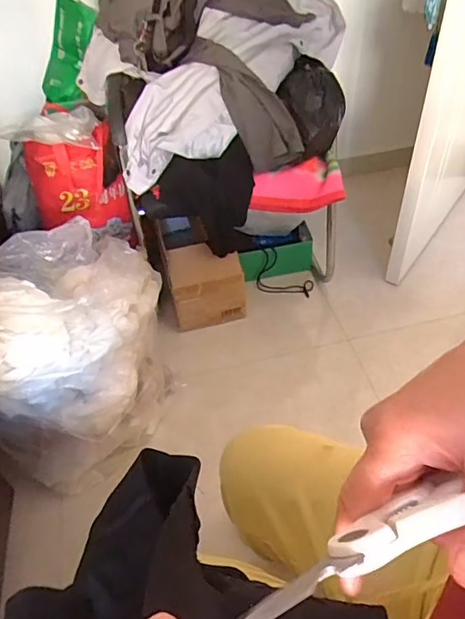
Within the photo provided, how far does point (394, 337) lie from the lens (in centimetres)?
142.8

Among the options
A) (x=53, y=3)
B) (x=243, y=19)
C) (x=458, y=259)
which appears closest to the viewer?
(x=243, y=19)

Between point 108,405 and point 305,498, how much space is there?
0.53 meters

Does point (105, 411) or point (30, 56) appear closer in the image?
point (105, 411)

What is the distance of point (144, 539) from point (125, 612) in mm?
54

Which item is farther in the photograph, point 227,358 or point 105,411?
point 227,358

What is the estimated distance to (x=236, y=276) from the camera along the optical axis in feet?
4.44

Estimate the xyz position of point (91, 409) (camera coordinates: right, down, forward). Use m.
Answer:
(-0.271, 0.194, 0.939)

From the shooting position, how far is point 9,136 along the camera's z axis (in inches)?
44.73

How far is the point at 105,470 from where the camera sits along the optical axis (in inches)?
45.61

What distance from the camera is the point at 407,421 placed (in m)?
0.25

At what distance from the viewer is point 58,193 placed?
47.78 inches

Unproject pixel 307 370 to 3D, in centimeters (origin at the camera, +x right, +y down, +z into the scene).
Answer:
(21.2, 17.3, 136.8)

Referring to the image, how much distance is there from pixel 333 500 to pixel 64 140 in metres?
0.96

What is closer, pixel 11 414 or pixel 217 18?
pixel 11 414

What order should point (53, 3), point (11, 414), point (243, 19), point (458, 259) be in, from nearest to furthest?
point (11, 414) → point (243, 19) → point (53, 3) → point (458, 259)

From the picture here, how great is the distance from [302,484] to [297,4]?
1111 mm

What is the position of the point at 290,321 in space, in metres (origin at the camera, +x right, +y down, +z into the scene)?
(0.183, 0.036, 1.514)

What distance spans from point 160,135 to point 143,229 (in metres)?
0.25

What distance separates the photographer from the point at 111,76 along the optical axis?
3.682 feet

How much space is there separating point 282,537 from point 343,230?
137.0 cm

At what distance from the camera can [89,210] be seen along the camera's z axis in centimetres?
126.9

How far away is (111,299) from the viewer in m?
0.90
